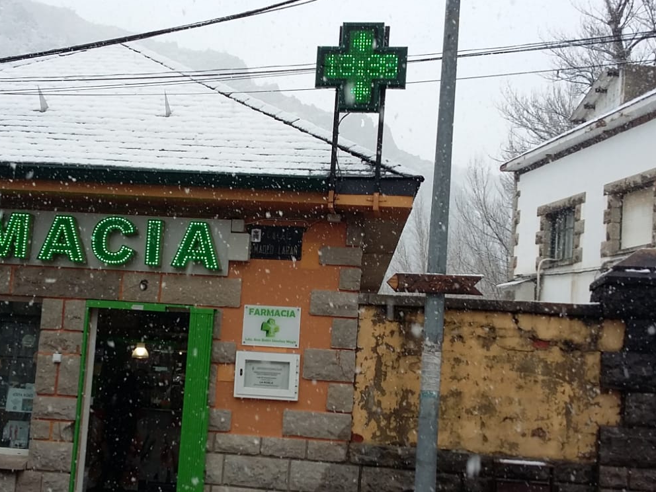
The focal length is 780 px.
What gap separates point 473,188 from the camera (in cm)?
4428

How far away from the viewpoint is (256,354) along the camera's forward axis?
7761mm

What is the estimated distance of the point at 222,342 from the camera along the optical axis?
781 cm

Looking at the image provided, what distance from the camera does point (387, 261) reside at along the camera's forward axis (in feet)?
37.2

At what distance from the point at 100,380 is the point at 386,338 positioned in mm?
4612

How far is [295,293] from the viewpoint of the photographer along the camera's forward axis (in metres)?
7.84

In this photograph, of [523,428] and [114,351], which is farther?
[114,351]

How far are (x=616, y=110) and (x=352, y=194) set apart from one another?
9827 millimetres

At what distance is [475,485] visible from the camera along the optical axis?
24.3 feet

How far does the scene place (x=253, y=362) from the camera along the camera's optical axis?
779 cm

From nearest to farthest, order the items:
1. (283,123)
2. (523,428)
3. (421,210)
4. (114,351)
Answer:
(523,428)
(283,123)
(114,351)
(421,210)

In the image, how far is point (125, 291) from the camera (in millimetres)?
7930

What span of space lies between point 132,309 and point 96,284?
45 centimetres

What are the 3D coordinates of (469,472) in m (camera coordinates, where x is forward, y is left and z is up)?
(7.41, -1.33, -2.13)

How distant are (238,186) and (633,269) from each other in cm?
389

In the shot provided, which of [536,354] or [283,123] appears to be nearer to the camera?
[536,354]

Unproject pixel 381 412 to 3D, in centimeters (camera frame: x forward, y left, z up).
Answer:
(761, -51, -162)

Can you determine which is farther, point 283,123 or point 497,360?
point 283,123

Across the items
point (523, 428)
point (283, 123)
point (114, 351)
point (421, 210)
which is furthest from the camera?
point (421, 210)

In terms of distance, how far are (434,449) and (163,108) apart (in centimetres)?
521

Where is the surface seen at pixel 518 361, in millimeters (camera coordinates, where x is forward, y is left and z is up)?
(7598, -1826, -1111)

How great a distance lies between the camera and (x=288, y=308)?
7819 mm

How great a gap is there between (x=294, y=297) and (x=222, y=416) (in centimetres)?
138
